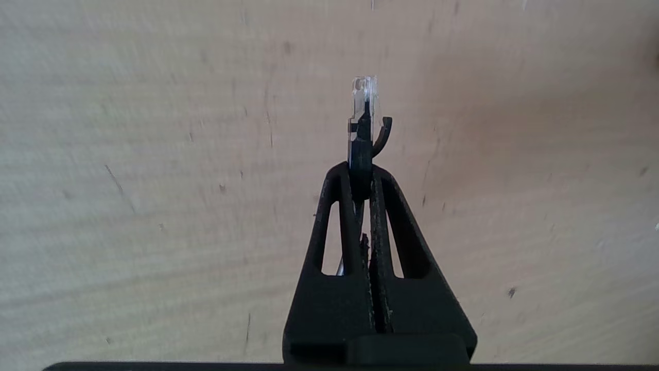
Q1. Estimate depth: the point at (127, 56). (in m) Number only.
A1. 0.122

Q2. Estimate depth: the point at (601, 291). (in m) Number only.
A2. 0.274

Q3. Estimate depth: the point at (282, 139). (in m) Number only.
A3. 0.153

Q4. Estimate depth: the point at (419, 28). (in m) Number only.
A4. 0.165

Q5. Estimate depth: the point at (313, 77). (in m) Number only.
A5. 0.152

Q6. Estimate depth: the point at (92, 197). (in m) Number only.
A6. 0.131

